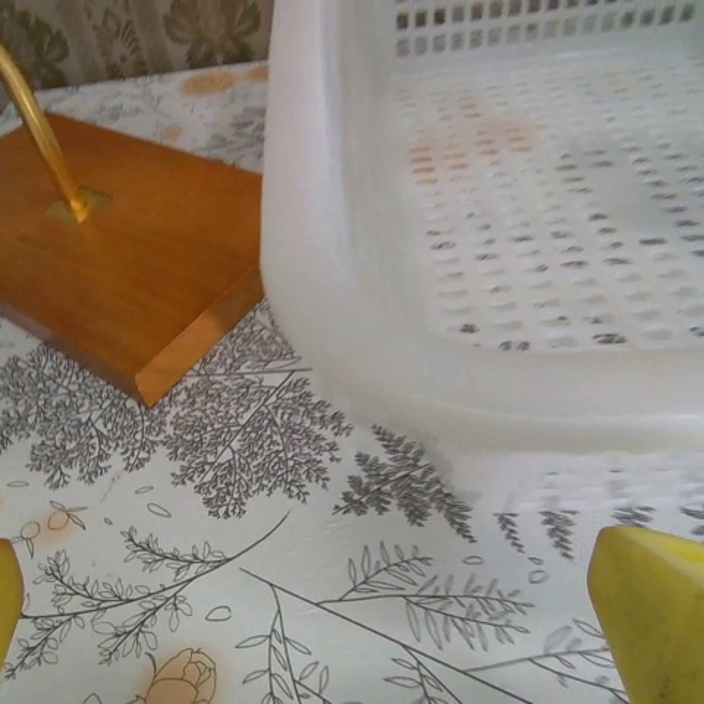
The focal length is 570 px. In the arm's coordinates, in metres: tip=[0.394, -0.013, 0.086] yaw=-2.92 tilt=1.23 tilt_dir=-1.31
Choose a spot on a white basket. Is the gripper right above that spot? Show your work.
White basket: pixel (500, 175)
Where the gripper would land: (335, 677)
Gap right in the picture ≈ 0.090 m
Gap up in the picture ≈ 0.200 m
Picture right, in the arm's axes = (cos(yaw), sin(yaw)) = (cos(-2.92), sin(-2.92)) = (-0.976, -0.220)
Picture up, in the arm's axes = (-sin(yaw), cos(yaw)) = (0.220, -0.976)
Move = gap right * picture right + gap up * picture up = 0.090 * (-0.976, -0.220) + 0.200 * (0.220, -0.976) = (-0.044, -0.215) m
Target = tip + move = (0.394, -0.013) + (-0.044, -0.215) = (0.350, -0.228) m
Distance to move = sqrt((-0.044)^2 + (-0.215)^2) = 0.219 m
Lined up (within 0.02 m)? 0.219 >= 0.02, so no
